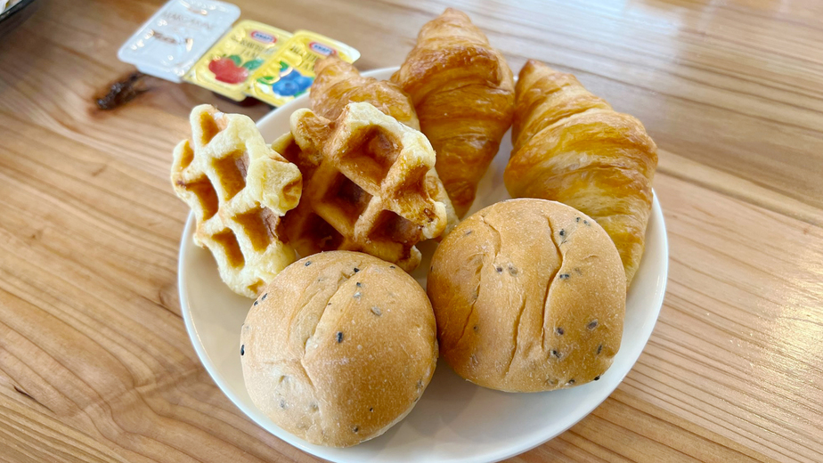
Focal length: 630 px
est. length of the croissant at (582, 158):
87 millimetres
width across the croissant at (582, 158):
57 millimetres
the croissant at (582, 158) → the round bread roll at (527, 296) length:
73 millimetres
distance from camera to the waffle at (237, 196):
240 millimetres
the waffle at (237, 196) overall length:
74 millimetres
